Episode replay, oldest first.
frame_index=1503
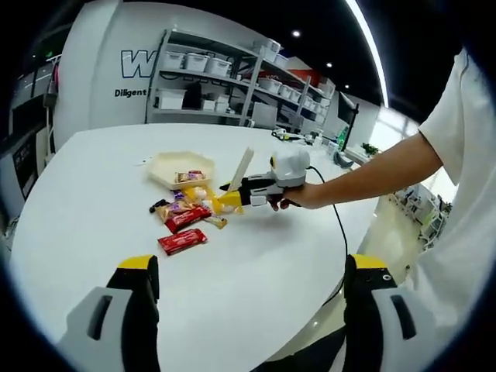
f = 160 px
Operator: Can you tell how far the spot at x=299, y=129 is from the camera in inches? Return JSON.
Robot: {"value_in": 137.1}
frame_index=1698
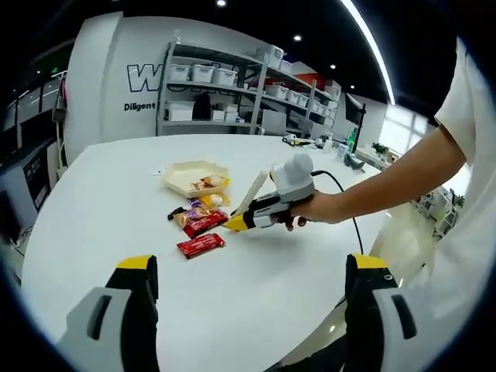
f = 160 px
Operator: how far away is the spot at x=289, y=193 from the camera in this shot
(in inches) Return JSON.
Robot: {"value_in": 10.6}
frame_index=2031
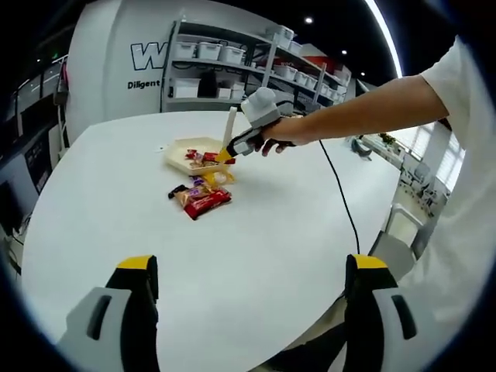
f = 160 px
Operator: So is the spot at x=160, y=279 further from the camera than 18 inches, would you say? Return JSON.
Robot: {"value": false}
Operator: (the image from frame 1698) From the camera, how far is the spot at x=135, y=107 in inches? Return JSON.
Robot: {"value_in": 72.6}
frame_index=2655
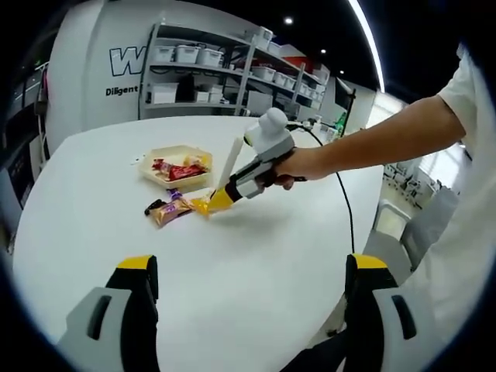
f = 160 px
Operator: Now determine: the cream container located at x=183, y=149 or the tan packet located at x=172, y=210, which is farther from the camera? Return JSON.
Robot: {"value": "cream container"}
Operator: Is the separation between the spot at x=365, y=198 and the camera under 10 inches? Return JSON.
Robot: {"value": false}
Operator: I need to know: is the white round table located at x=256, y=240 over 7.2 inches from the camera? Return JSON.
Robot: {"value": true}
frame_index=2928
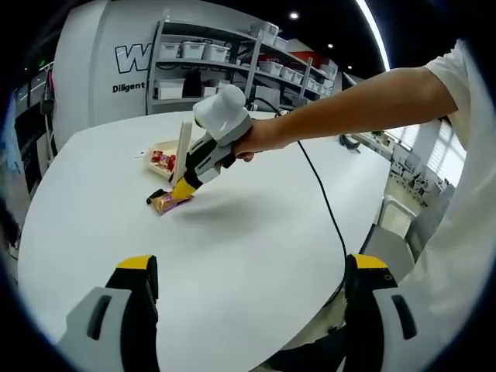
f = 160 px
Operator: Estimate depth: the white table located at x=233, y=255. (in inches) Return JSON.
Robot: {"value_in": 9.7}
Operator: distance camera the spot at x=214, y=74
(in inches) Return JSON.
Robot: {"value_in": 92.0}
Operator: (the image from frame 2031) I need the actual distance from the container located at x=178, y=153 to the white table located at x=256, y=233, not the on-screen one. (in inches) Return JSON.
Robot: {"value_in": 13.7}
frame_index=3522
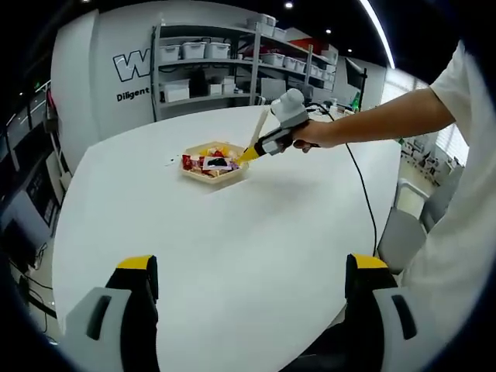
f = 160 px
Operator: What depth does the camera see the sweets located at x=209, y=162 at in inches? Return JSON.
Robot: {"value_in": 17.4}
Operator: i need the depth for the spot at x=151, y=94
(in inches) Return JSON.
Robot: {"value_in": 74.0}
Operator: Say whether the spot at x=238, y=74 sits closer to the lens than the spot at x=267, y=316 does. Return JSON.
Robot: {"value": false}
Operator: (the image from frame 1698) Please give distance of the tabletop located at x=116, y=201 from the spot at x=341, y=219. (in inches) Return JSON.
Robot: {"value_in": 20.7}
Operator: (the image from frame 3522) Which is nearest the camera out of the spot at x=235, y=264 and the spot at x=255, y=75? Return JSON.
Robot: {"value": "spot at x=235, y=264"}
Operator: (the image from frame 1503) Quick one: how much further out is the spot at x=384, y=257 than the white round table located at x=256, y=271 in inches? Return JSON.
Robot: {"value_in": 47.8}
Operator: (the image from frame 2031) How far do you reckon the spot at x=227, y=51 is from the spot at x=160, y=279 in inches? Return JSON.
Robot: {"value_in": 95.3}
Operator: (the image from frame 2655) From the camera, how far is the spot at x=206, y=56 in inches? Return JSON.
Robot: {"value_in": 62.9}
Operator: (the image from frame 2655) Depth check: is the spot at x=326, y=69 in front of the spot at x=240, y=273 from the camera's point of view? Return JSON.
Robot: {"value": false}
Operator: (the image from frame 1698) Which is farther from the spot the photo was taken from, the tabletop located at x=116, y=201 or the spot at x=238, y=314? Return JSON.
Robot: {"value": "tabletop located at x=116, y=201"}
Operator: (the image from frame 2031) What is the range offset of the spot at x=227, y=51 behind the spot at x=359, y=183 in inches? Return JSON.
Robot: {"value_in": 40.9}
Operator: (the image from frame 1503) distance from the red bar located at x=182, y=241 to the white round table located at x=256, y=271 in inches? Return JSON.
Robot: {"value_in": 5.4}
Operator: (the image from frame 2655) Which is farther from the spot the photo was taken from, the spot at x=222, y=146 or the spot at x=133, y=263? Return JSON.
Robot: {"value": "spot at x=222, y=146"}
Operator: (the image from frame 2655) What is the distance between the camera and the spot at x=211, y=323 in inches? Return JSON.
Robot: {"value_in": 5.9}
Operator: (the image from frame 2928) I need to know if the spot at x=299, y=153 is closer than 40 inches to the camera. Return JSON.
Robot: {"value": true}
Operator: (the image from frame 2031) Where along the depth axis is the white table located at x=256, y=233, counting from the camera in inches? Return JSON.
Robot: {"value_in": 11.7}
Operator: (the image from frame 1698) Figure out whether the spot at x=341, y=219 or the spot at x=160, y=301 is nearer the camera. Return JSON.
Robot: {"value": "spot at x=160, y=301"}
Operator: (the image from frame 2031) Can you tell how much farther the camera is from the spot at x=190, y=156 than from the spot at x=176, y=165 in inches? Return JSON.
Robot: {"value_in": 2.5}
